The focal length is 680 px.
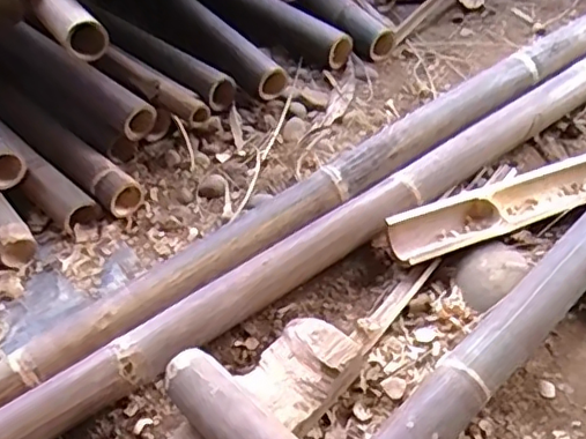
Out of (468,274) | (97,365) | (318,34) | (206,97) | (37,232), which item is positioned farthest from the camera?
(318,34)

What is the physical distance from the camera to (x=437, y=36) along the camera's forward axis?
134.4 cm

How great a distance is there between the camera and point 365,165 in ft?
3.151

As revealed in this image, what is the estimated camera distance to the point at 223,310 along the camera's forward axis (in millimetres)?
802

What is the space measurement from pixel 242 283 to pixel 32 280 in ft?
1.038

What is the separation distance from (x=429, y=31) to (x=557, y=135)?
375 mm

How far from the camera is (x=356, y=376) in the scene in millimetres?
800

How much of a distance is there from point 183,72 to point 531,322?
0.686 meters

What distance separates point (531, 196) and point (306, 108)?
0.409m

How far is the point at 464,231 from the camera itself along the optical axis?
36.44 inches

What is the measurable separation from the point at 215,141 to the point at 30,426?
565 mm

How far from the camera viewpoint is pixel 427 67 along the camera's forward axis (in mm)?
1273

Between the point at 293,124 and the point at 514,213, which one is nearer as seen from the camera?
the point at 514,213

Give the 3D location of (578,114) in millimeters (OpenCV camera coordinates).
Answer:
(480, -176, 1129)

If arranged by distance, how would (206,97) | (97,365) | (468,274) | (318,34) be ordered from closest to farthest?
(97,365) < (468,274) < (206,97) < (318,34)

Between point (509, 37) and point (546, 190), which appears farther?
point (509, 37)

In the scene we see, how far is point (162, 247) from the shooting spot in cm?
97.2

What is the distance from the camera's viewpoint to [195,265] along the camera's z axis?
0.855 meters

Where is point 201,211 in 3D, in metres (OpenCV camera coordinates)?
(-0.137, -0.011, 1.021)

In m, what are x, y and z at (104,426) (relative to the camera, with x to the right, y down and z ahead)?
(-0.211, 0.233, 0.757)

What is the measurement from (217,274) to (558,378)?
1.409 ft

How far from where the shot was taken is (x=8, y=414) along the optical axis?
0.710 metres

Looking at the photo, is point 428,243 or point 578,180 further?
point 578,180
